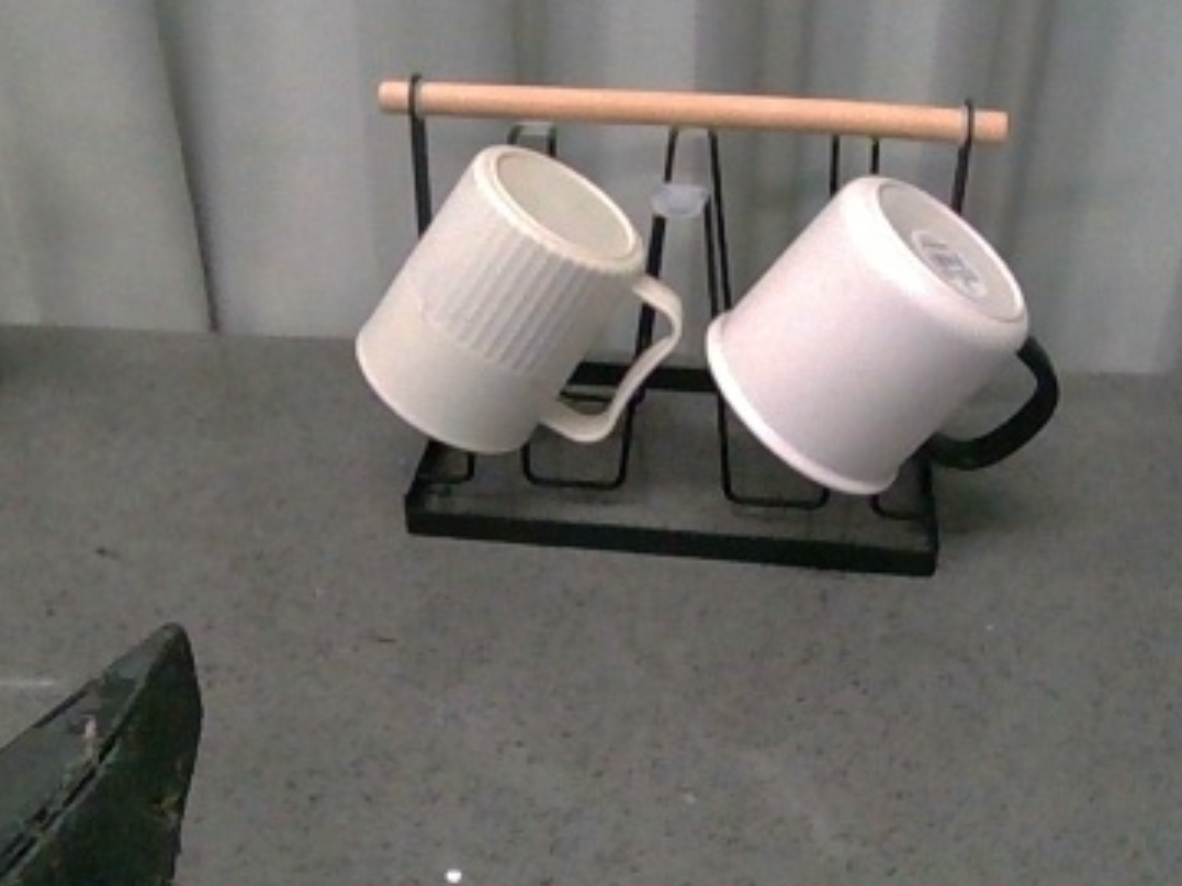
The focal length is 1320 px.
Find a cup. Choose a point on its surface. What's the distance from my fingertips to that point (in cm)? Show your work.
Where the fingertips would meet: at (708, 659), depth ~ 10.0 cm
Cup: at (511, 284), depth ~ 47.7 cm
Forward = object depth - fingertip depth = 47.7 - 10.0 = 37.7 cm
Right of the fingertips ~ -4.2 cm
Down from the fingertips ~ -5.2 cm
Distance = sqrt(forward**2 + right**2 + down**2) = sqrt(37.7**2 + (-4.2)**2 + (-5.2)**2) = 38.3 cm
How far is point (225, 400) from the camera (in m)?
0.658
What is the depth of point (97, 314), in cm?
72.1
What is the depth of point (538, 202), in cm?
49.3
